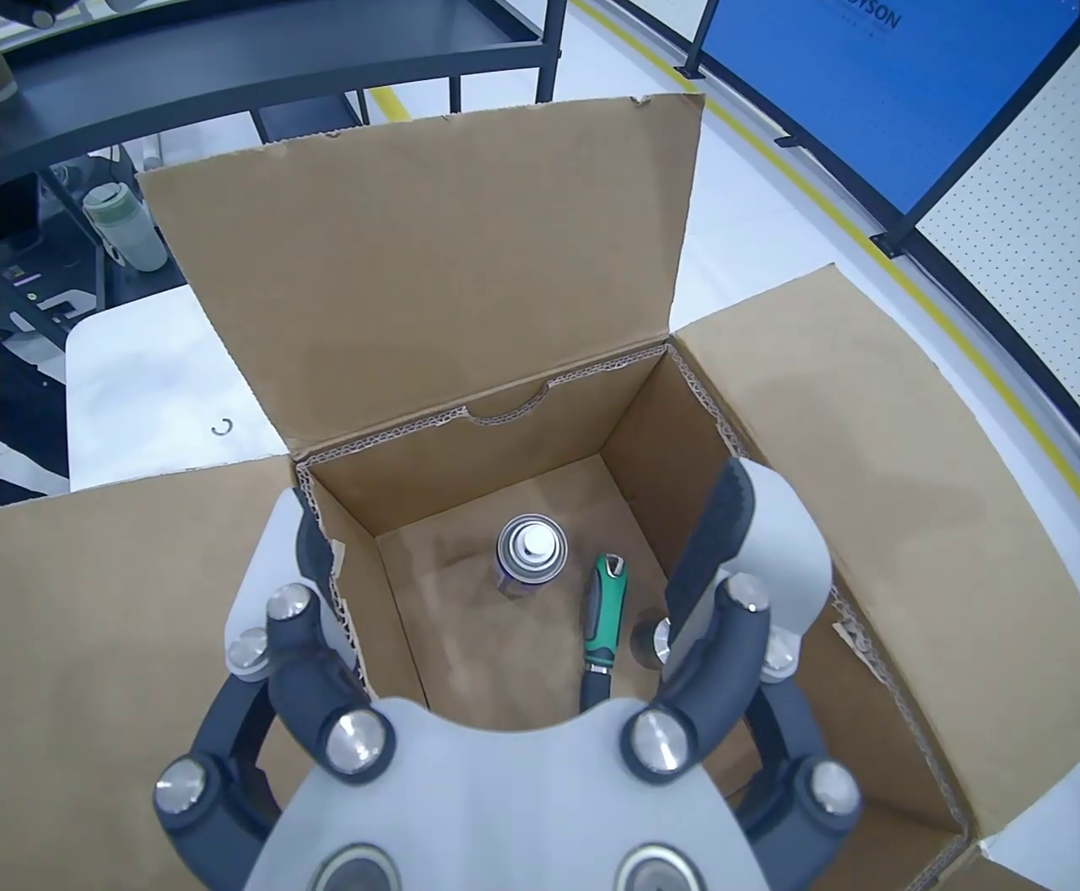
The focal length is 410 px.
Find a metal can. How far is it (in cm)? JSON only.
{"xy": [530, 548], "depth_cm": 23.5}
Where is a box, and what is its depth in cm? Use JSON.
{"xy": [444, 305], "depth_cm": 18.6}
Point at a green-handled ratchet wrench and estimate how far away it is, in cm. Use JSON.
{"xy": [605, 595], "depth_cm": 31.4}
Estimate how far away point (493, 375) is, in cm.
22.1
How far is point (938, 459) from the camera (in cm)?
21.4
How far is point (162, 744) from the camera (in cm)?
13.4
